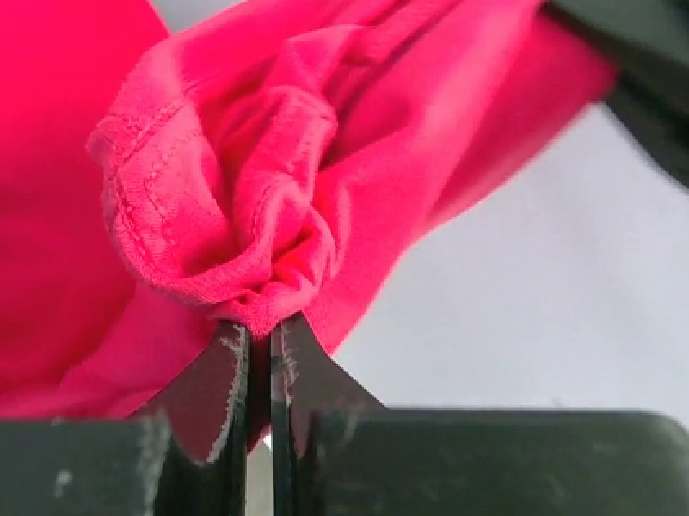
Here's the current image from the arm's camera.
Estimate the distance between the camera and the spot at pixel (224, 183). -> Close to 14.0cm.
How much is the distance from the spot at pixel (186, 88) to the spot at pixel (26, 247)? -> They're about 15.2cm apart.
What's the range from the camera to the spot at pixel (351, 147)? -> I'd estimate 16.0cm.
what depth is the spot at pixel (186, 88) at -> The camera is 14.4cm from the spot at pixel (186, 88).
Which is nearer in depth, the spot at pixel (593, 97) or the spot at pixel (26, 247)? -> It's the spot at pixel (593, 97).
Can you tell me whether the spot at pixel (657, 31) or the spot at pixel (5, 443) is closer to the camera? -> The spot at pixel (5, 443) is closest.
